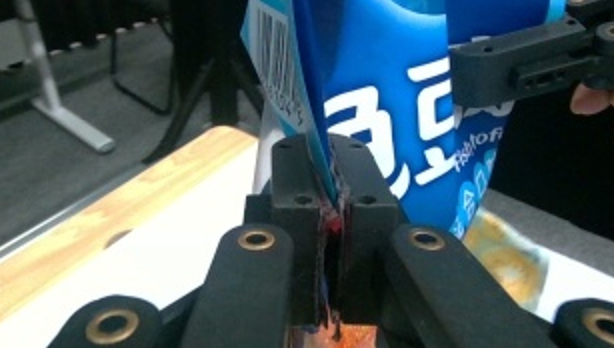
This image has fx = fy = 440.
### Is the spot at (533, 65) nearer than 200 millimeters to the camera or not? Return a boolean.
True

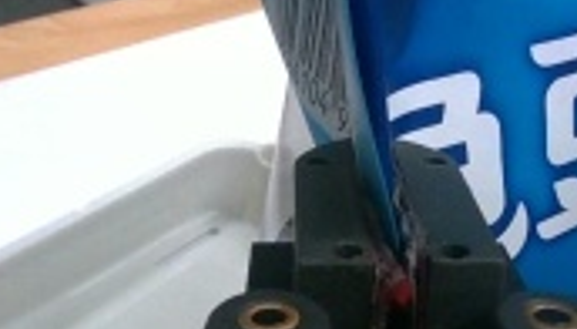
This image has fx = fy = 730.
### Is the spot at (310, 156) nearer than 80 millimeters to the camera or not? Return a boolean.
False

